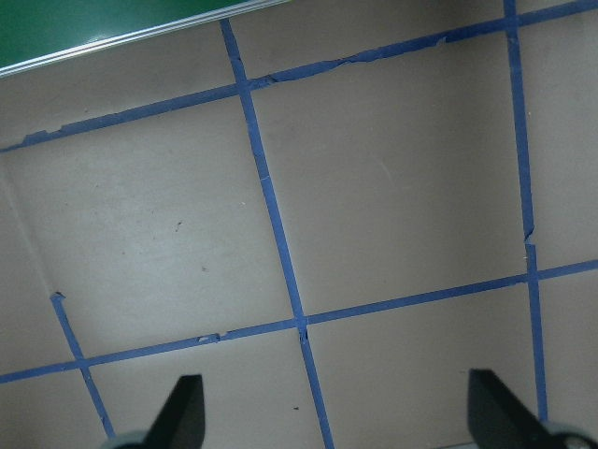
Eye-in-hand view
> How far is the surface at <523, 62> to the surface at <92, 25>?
Around 35.4 centimeters.
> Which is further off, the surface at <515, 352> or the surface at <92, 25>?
The farther one is the surface at <515, 352>.
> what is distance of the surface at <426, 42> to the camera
Roughly 37.8 centimeters.
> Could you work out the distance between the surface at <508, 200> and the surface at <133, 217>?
Around 36.7 centimeters.
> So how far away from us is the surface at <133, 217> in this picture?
42.9 centimeters.
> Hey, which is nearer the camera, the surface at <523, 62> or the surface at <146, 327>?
The surface at <523, 62> is the nearer one.
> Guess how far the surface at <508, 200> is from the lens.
I'd say 41.6 centimeters.
